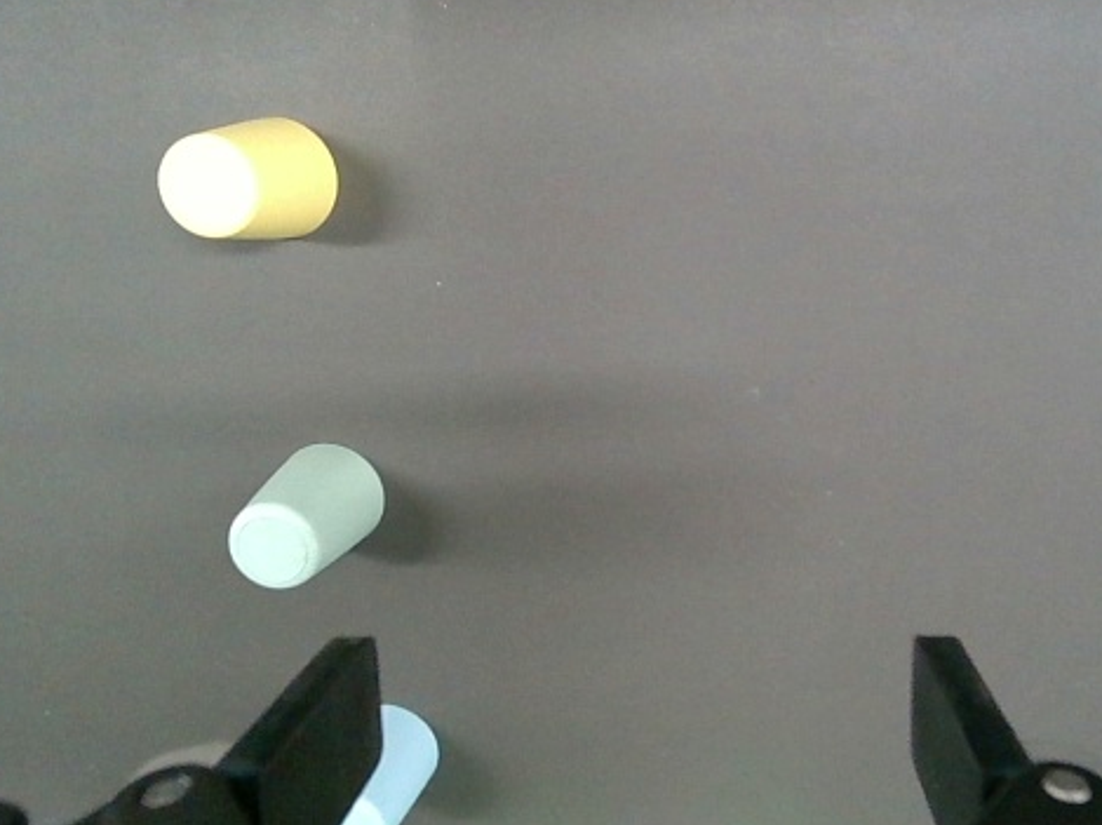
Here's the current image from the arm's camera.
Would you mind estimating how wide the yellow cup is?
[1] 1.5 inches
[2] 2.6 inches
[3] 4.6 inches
2
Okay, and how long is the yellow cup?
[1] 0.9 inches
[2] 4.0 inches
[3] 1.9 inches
2
